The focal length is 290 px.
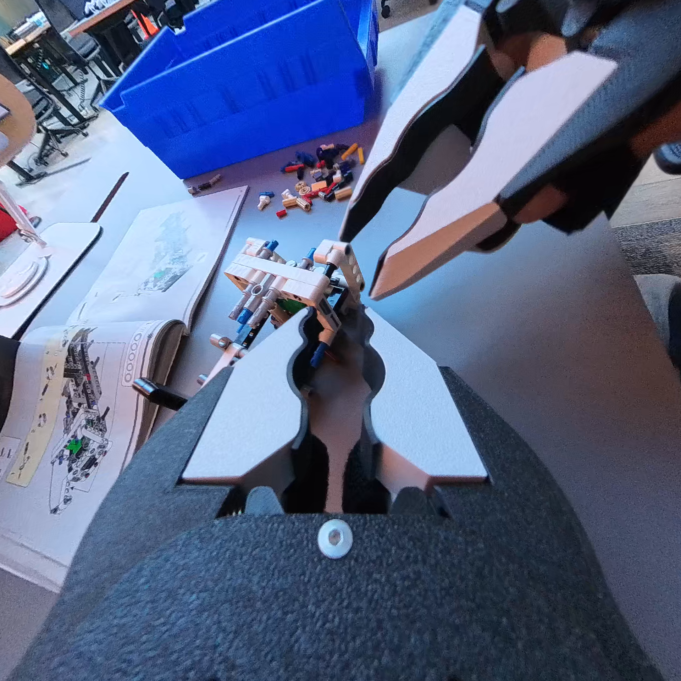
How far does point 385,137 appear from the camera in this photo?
0.435 ft

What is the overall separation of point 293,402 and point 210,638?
0.049 metres

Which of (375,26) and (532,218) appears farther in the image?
(375,26)

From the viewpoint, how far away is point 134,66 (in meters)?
0.355

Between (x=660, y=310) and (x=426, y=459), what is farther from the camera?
(x=660, y=310)

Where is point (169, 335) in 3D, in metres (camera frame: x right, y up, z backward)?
(-0.143, 0.004, -0.239)

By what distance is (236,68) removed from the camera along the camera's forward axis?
0.917 ft

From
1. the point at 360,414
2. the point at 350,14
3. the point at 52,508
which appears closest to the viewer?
the point at 360,414

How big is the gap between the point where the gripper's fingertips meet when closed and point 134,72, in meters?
0.459

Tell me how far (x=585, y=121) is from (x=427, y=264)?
5.9 cm

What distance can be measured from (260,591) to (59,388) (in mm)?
313

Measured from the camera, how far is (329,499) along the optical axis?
158 mm

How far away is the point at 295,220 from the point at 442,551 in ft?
0.934

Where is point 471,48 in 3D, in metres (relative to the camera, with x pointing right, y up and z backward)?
(0.049, 0.109, -0.106)

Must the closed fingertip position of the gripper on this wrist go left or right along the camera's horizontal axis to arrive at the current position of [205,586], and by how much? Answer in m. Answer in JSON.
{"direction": "left", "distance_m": 0.021}

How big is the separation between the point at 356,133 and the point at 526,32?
249mm

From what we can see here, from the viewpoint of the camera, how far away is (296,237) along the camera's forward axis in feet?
0.882

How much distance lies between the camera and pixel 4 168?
3.698m

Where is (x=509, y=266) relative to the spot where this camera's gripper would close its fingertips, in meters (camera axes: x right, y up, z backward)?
(0.111, 0.034, -0.035)

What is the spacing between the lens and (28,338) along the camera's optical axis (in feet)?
0.917

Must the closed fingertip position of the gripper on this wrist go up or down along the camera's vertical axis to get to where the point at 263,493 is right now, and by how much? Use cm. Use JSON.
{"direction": "down", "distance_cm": 4.6}

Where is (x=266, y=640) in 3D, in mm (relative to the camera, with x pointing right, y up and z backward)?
(-10, -41, -39)

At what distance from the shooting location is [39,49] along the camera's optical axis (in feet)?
11.692

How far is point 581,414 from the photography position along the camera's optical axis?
14.1 centimetres

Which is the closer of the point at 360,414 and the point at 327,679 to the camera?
the point at 327,679

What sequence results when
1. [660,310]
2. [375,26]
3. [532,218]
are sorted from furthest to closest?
1. [375,26]
2. [660,310]
3. [532,218]

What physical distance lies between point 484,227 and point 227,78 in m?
0.332
